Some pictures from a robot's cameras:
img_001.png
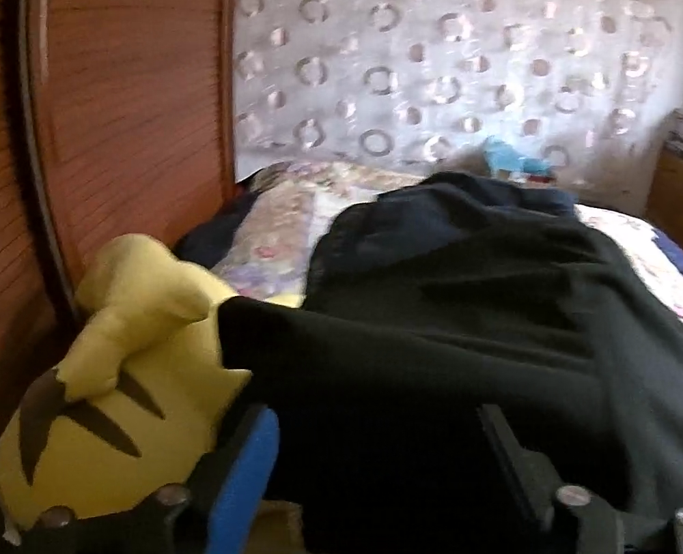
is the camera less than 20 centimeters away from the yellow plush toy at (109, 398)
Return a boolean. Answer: false
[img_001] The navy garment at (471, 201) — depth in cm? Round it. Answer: approx. 30 centimeters
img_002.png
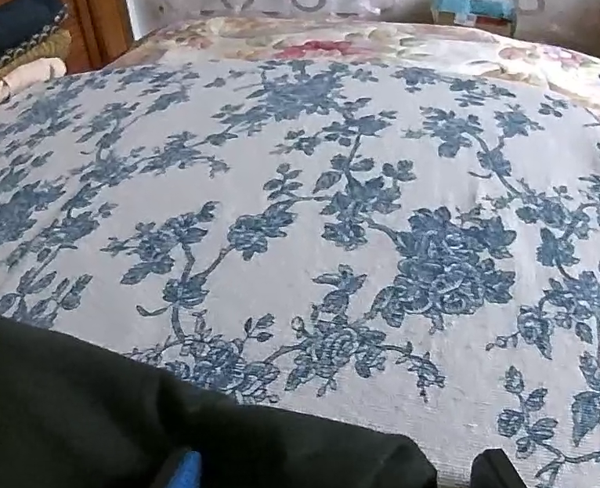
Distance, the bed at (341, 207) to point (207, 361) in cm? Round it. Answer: approx. 9 centimeters
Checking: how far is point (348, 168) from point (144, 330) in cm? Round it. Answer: approx. 13 centimeters
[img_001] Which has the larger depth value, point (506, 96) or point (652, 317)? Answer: point (506, 96)
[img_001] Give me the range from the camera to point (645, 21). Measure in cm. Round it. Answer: approx. 140 centimeters
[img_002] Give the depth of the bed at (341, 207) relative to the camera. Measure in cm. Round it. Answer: approx. 22 centimeters
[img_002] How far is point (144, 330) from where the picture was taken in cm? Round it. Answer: approx. 17 centimeters
